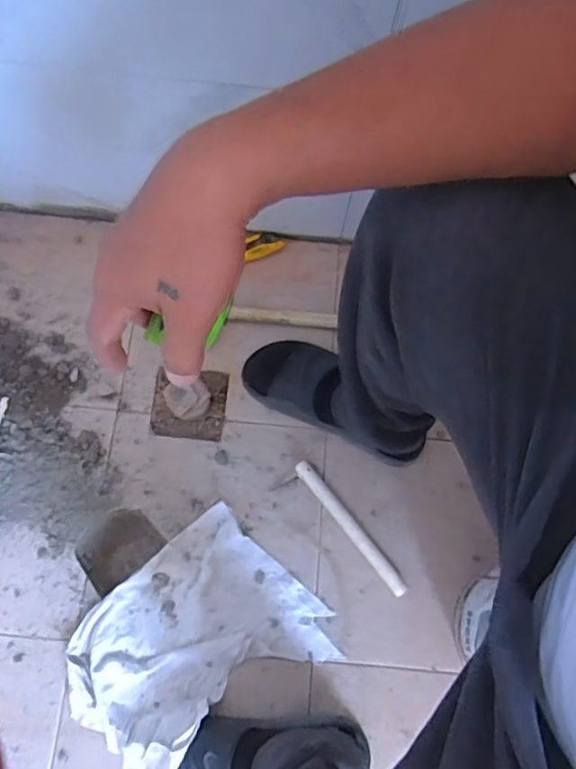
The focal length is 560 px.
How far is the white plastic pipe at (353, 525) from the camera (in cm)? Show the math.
Edges: (298, 463), (404, 594)
Actual size ≈ 22.3 cm
Apparent size = √((404 − 298)² + (594 − 463)²) = 169 px
Depth = focal length × actual size ÷ apparent size = 560 × 22.3 ÷ 169 = 73.9 cm
